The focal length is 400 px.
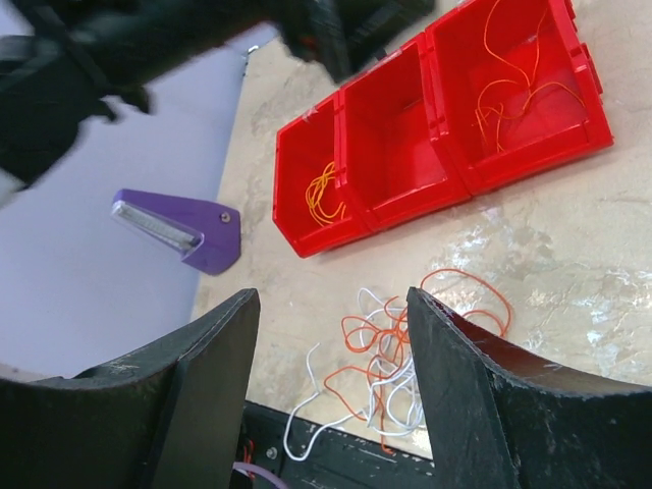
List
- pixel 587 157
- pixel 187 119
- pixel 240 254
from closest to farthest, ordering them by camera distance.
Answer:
pixel 587 157, pixel 240 254, pixel 187 119

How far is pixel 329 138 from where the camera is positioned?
1.837 feet

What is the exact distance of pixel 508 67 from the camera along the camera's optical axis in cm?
42.3

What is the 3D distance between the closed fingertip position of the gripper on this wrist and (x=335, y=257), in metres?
0.38

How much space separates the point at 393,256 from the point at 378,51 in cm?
25.4

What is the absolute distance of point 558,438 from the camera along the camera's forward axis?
0.05 m

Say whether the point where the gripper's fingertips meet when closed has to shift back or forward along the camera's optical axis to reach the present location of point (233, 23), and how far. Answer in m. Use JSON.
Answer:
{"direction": "forward", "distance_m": 0.085}

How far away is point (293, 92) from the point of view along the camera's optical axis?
0.72 metres

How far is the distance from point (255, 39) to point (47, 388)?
1003mm

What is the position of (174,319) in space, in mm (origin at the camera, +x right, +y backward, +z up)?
(-318, -798, -137)

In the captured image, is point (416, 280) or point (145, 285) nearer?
point (416, 280)

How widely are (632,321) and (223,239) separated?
1.865 feet

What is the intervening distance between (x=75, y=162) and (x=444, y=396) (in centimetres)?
79.2

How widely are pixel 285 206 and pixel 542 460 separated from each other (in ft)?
1.61

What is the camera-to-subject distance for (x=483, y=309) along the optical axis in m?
0.38

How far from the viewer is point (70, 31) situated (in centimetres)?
21.2

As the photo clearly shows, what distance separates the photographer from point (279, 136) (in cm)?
56.0

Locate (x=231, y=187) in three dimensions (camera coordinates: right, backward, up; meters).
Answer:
(-0.201, -0.787, 0.123)

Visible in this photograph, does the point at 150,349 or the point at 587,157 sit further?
the point at 587,157

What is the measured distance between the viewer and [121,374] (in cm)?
7.1

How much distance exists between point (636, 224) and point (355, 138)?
0.943ft

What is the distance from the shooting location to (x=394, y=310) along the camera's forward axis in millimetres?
445

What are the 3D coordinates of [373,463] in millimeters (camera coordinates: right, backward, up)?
(40, -409, -218)

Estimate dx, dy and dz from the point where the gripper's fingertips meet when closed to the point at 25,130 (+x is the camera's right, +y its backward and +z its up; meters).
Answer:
(-0.168, -0.068, 0.084)

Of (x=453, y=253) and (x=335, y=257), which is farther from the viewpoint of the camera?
(x=335, y=257)

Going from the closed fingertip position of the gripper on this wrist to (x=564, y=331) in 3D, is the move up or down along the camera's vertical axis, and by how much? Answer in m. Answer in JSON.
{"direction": "down", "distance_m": 0.048}

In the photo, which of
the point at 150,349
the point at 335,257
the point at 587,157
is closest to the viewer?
the point at 150,349
